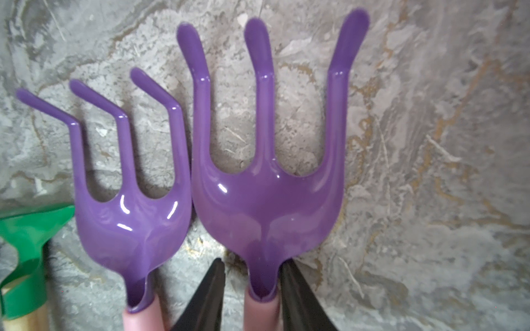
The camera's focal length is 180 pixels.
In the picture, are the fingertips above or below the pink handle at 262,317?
Above.

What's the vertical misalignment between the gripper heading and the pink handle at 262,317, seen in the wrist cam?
0.006 meters down.

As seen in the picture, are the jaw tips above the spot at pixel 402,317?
Yes.

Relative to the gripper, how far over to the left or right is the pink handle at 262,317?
0.003 meters to the right.

